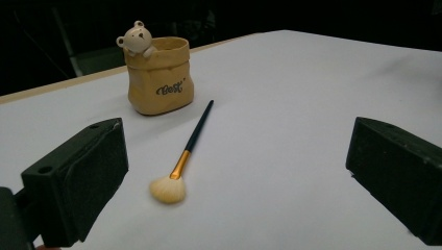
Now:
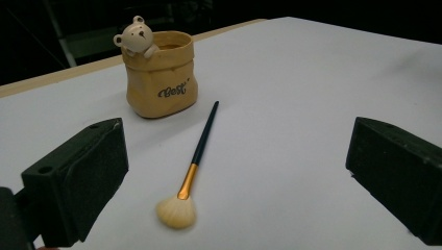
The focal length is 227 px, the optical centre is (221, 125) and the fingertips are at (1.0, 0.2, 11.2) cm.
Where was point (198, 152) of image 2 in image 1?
[191, 141]
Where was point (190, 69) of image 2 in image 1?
[186, 69]
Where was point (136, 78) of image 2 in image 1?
[136, 77]
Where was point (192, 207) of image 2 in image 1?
[182, 186]
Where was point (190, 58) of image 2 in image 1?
[185, 59]
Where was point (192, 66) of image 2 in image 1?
[188, 67]
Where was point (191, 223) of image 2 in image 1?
[181, 199]
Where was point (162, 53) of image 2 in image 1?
[159, 54]
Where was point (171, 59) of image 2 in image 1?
[168, 59]
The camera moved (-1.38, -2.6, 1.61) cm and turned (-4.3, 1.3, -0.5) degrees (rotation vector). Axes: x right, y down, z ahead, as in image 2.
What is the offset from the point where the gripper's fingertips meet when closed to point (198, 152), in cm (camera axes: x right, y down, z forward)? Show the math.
In image 1: (191, 141)
Lens distortion: small
Corrected for the turn = (191, 141) rotated by (4.3, -1.3, 0.5) degrees = (186, 124)
Shift in y = 124 - 152 = -28 px
Pixels from centre = 124 - 125 = -1 px
Depth = (focal length * move down - pixels from centre * move ahead) / shift = (227 * (-2.6) - (-1) * 1.61) / (-28) = (-590.2 - (-1.61)) / (-28) = -588.59 / (-28) = 21.0 cm
Right of the camera = (x - centre x) * depth / focal length = (198 - 221) * 21.0 / 227 = -2.1 cm
Down from the camera = (y - centre y) * depth / focal length = (152 - 125) * 21.0 / 227 = 2.5 cm
From the fingertips = (right, down, depth) - fingertips = (-2.1, 2.5, 21.0) - (1.0, 0.2, 11.2) = (-3.1, 2.3, 9.8) cm
If I closed now, would that point be between the fingertips? no
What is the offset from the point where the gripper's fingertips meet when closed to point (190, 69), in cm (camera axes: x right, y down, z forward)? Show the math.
In image 1: (186, 69)
Lens distortion: small
Corrected for the turn = (186, 69) rotated by (4.3, -1.3, 0.5) degrees = (180, 50)
Shift in y = 50 - 69 = -19 px
Pixels from centre = 50 - 125 = -75 px
Depth = (focal length * move down - pixels from centre * move ahead) / shift = (227 * (-2.6) - (-75) * 1.61) / (-19) = (-590.2 - (-120.75)) / (-19) = -469.45 / (-19) = 24.7 cm
Right of the camera = (x - centre x) * depth / focal length = (190 - 221) * 24.7 / 227 = -3.4 cm
Down from the camera = (y - centre y) * depth / focal length = (69 - 125) * 24.7 / 227 = -6.1 cm
From the fingertips = (right, down, depth) - fingertips = (-3.4, -6.1, 24.7) - (1.0, 0.2, 11.2) = (-4.4, -6.3, 13.5) cm
If I closed now, would that point be between the fingertips? no
